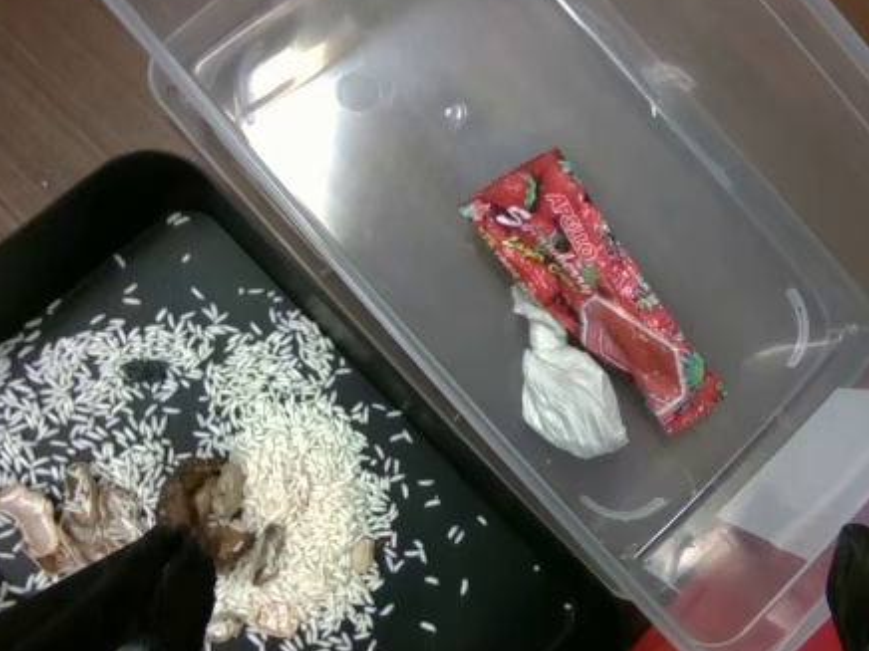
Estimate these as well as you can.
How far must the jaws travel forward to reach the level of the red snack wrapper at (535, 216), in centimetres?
20.2

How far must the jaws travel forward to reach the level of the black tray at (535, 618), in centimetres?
12.3

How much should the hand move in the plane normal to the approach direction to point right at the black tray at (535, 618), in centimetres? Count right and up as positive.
[0.6, -16.1]

